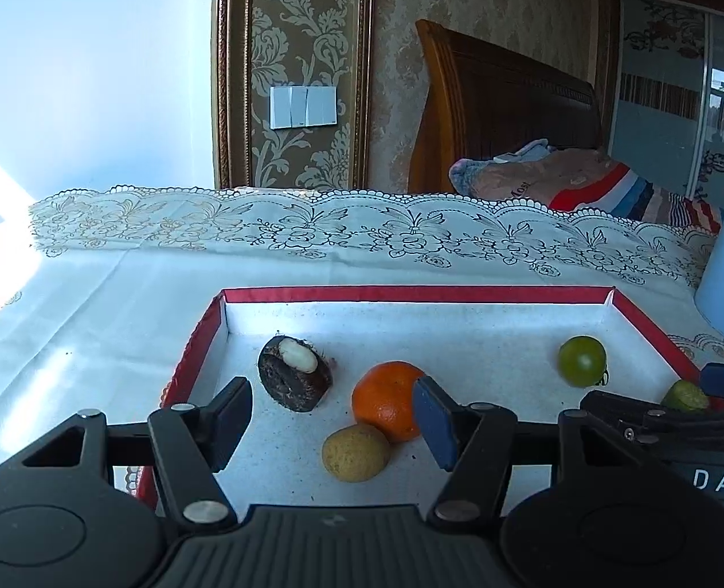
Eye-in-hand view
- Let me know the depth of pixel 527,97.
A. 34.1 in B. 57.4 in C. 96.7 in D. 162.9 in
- B.
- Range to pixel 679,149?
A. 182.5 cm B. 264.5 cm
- B.
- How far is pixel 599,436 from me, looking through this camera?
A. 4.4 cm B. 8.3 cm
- B.
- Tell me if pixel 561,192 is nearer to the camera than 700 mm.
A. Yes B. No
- B.
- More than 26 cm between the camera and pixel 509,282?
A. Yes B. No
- A.
